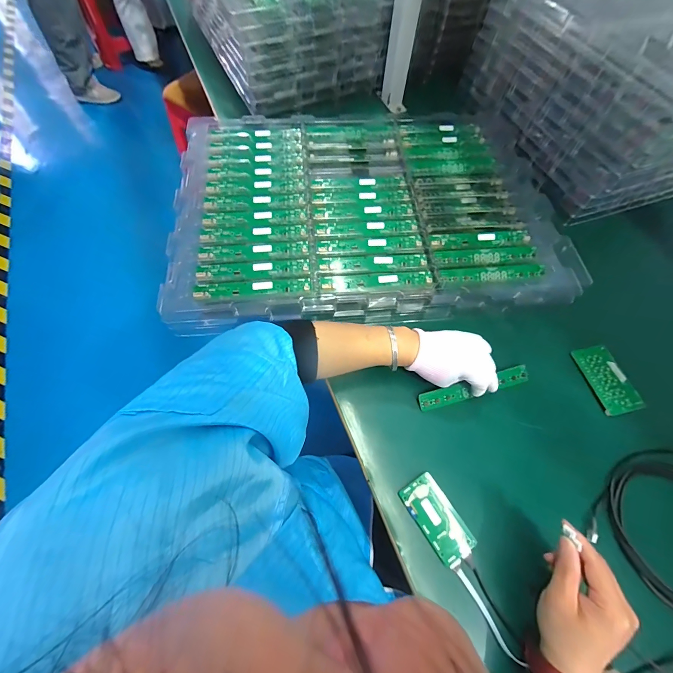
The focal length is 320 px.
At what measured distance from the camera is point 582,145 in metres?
0.574

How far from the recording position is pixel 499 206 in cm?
58.8

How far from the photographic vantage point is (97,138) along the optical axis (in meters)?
2.039

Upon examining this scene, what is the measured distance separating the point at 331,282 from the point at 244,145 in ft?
1.199

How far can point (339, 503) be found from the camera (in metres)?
0.511

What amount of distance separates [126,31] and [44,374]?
1.961m

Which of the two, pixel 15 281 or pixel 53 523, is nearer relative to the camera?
pixel 53 523

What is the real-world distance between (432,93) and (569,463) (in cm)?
90.9

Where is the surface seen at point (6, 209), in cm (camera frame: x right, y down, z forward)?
(-160.2, -61.8, 156.1)

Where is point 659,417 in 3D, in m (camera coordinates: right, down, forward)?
(0.829, 0.208, 0.827)

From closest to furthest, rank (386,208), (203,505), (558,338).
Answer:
(203,505) < (558,338) < (386,208)

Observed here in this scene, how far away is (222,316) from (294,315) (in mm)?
109

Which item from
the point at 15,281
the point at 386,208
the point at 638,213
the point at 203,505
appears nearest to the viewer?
the point at 203,505

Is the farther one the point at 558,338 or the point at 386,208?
the point at 386,208

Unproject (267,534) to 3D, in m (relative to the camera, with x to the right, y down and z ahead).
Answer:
(-0.043, 0.124, 0.201)

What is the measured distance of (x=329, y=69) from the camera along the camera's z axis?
714mm

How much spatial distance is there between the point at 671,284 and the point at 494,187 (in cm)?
54.1

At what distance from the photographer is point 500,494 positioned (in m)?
0.434

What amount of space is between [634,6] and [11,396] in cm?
203.3

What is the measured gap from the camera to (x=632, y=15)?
0.562 meters

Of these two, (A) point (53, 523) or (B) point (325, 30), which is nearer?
(A) point (53, 523)

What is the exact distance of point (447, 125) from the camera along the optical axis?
67.7 cm

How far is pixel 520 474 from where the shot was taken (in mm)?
451
